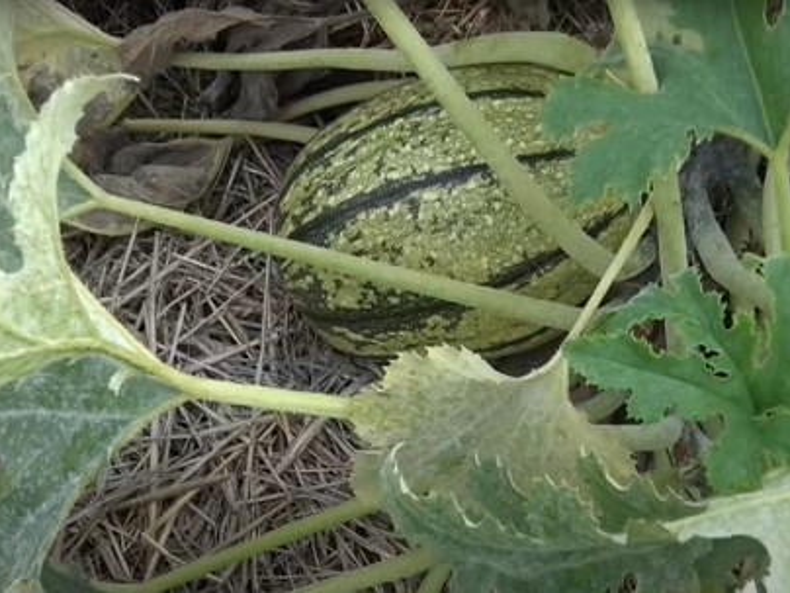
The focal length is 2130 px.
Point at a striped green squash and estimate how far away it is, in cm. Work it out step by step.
Position in the image: (437, 218)
Opposite edges: (284, 265), (616, 202)
Size in pixels = √((616 - 284)² + (265 - 202)²) = 338 px
Real size ≈ 20.7 cm
Distance from the camera = focal length · real size / size in pixels = 2130 · 20.7 / 338 = 130.4 cm
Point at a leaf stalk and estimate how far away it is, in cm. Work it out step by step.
Position in the image: (401, 61)
Opposite edges: (171, 65), (593, 49)
Size in pixels = √((593 - 171)² + (65 - 49)²) = 422 px
Real size ≈ 26.0 cm
Distance from the camera = focal length · real size / size in pixels = 2130 · 26.0 / 422 = 131.2 cm
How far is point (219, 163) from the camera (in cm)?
140.3
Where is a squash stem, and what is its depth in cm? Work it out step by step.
Position in the image: (343, 263)
Opposite edges: (65, 165), (573, 321)
Size in pixels = √((573 - 65)² + (321 - 165)²) = 531 px
Real size ≈ 29.9 cm
Distance from the camera = focal length · real size / size in pixels = 2130 · 29.9 / 531 = 119.9 cm
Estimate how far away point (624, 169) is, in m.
1.035
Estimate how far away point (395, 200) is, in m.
1.301
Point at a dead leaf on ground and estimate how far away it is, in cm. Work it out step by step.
Position in the image: (151, 177)
Opposite edges: (69, 222), (231, 143)
Size in pixels = √((231 - 69)² + (222 - 143)²) = 180 px
Real size ≈ 11.8 cm
Distance from the camera = focal length · real size / size in pixels = 2130 · 11.8 / 180 = 139.6 cm
